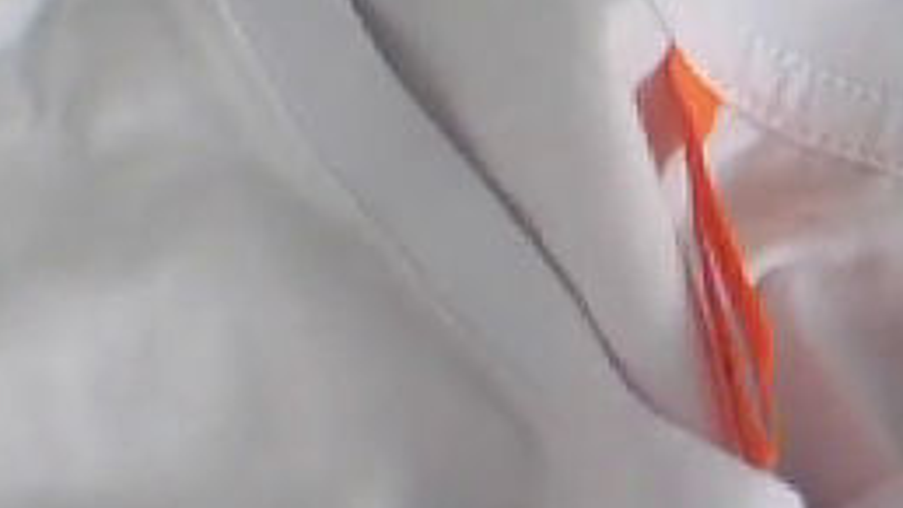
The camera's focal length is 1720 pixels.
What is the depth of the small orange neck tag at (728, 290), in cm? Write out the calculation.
Actual size: about 5.4 cm
Edge pixels: (681, 52), (764, 468)
Size in the image = sqrt((764 - 681)^2 + (468 - 52)^2) = 424 px
Depth = focal length * actual size / size in the image = 1720 * 5.4 / 424 = 21.9 cm
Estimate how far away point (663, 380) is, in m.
0.217
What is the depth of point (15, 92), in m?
0.244
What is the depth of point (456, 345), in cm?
22.6
